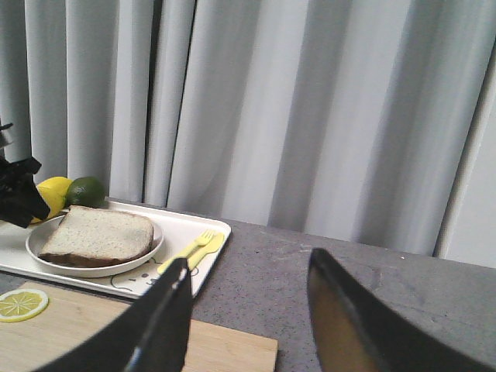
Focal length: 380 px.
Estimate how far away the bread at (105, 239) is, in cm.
53.0
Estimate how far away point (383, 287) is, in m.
0.606
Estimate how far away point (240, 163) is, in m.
0.807
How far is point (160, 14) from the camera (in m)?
0.715
